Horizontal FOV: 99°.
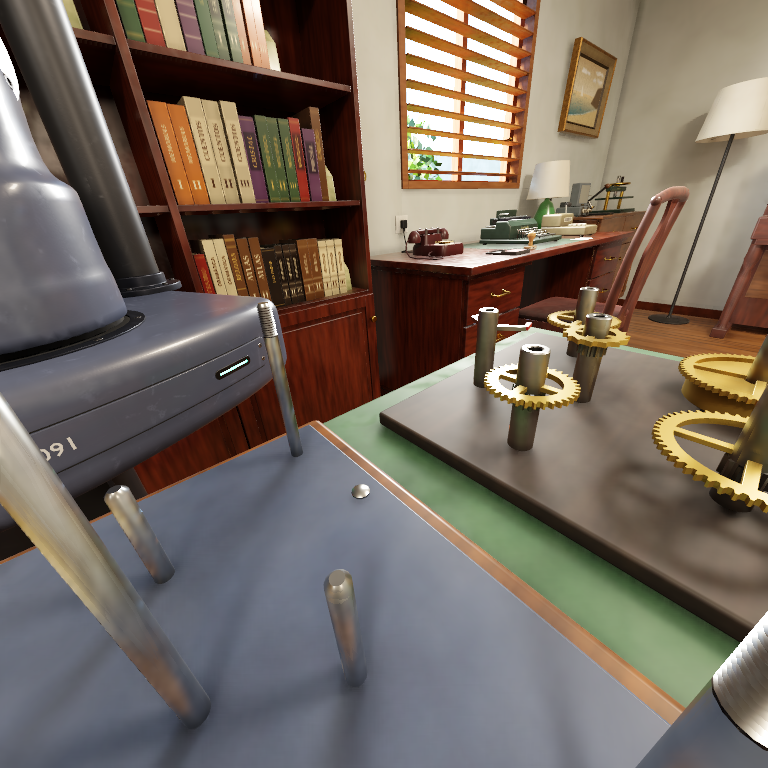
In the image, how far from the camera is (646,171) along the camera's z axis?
2771mm

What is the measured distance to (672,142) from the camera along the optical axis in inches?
102.40

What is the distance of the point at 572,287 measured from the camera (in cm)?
199.0

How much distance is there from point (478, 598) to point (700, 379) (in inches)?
8.09

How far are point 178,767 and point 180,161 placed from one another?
1122mm

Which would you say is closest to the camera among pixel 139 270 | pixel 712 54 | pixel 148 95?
pixel 139 270

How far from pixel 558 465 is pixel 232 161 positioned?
1131mm

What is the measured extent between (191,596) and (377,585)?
6.0 cm

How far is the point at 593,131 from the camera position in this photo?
2589 millimetres

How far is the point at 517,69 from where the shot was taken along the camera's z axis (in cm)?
186.7

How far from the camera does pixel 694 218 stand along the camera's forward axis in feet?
8.690

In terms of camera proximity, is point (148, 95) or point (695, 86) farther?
point (695, 86)

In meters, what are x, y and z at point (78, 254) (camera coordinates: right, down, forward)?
(-0.205, -0.087, 0.217)

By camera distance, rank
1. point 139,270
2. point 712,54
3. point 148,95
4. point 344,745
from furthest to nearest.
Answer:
point 712,54, point 148,95, point 139,270, point 344,745

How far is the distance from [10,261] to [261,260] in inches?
37.05

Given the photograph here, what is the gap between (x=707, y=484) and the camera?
0.120 metres

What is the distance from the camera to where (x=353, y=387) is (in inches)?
55.44

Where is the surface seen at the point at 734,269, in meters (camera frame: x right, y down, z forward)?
(2.783, -0.909, 2.575)

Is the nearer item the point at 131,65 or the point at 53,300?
the point at 53,300

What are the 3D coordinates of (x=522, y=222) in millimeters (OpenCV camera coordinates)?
(732, -854, 1714)

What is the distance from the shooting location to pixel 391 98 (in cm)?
145.3

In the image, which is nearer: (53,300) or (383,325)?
(53,300)

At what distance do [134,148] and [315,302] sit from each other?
643 mm
